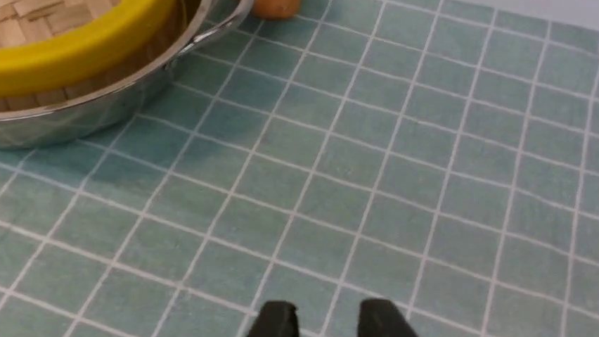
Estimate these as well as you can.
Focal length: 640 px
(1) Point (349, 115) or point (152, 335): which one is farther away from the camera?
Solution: point (349, 115)
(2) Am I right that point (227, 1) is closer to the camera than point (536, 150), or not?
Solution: no
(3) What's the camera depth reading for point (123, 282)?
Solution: around 41.1 cm
